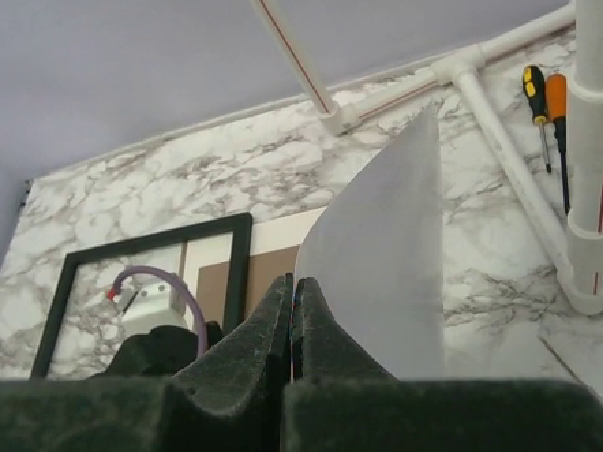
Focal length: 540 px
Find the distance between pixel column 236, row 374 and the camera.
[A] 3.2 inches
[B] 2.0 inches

A

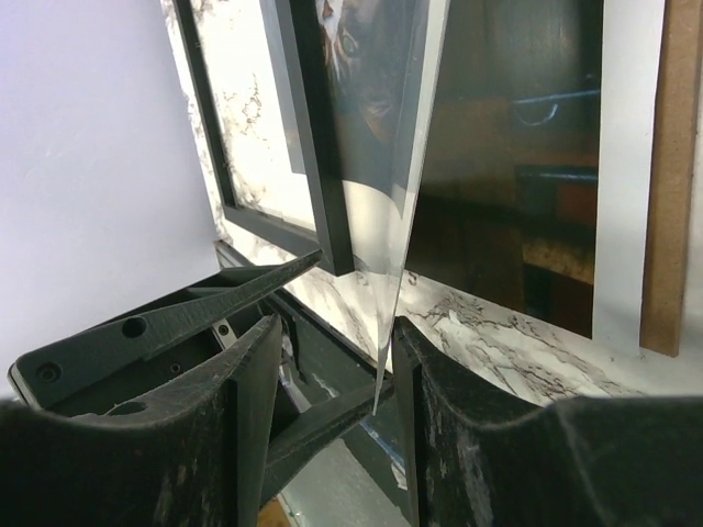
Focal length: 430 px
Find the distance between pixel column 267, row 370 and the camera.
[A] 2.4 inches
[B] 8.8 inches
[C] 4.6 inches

C

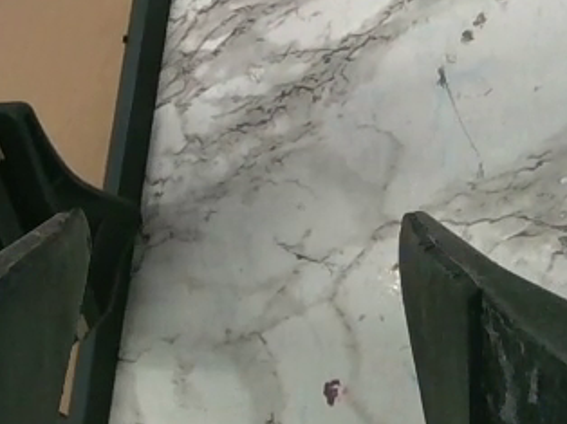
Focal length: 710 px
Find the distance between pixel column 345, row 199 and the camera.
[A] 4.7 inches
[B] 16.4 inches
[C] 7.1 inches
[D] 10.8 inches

D

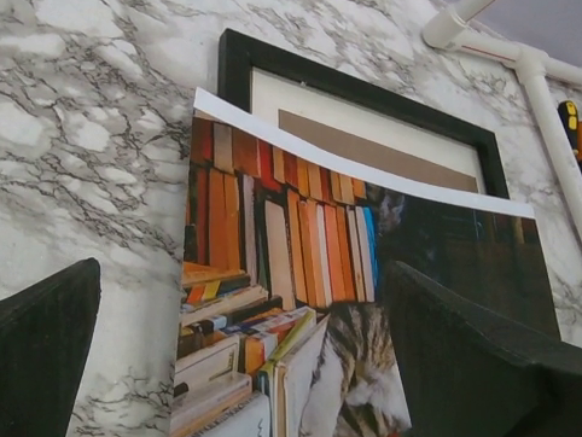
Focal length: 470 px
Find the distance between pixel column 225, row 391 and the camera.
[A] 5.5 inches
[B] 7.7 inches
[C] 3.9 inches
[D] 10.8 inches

D

